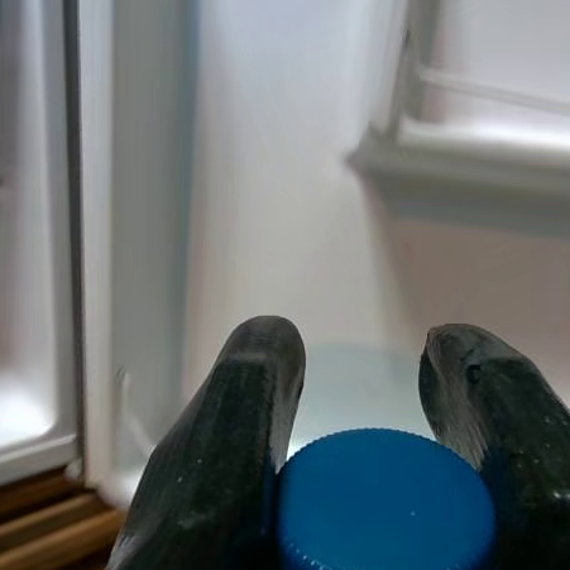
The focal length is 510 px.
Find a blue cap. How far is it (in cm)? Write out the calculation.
Location: (387, 521)
Edges: (278, 518), (493, 518)
Size in the image = 493 − 278 = 215 px
Physical size ≈ 2.6 cm
Depth = focal length × physical size / size in the image = 510 × 2.6 / 215 = 6.2 cm
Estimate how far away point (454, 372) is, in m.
0.082
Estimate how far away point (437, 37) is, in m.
0.264
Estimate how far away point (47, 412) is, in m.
0.423
